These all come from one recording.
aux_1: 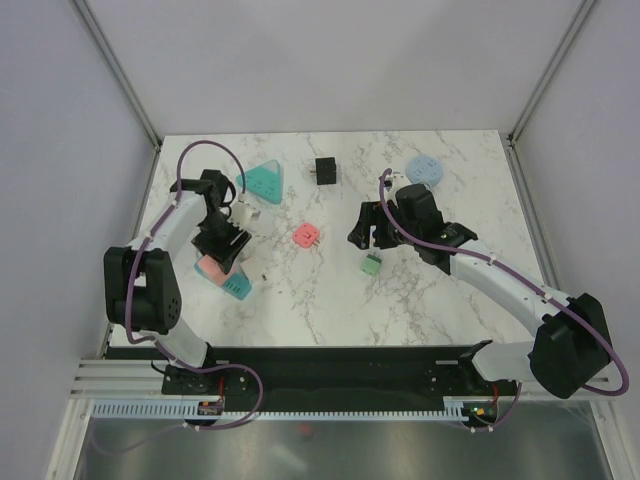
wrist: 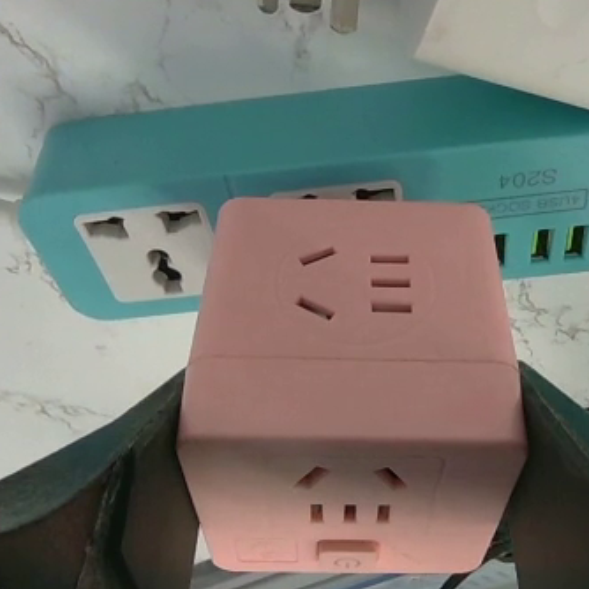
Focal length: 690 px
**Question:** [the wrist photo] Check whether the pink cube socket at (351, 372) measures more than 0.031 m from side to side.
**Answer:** Yes.

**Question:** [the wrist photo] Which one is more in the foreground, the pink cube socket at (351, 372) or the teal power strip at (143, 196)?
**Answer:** The pink cube socket.

